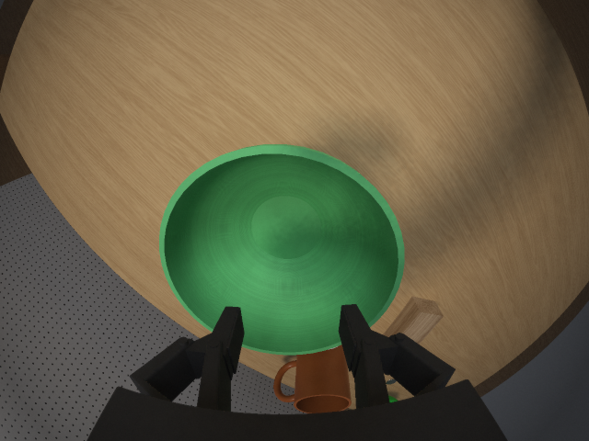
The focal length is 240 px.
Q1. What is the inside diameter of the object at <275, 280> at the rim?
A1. 0.17 m

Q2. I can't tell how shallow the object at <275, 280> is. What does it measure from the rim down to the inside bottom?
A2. 0.08 m

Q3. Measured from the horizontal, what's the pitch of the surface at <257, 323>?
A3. 76 degrees

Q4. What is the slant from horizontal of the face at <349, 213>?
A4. 44 degrees

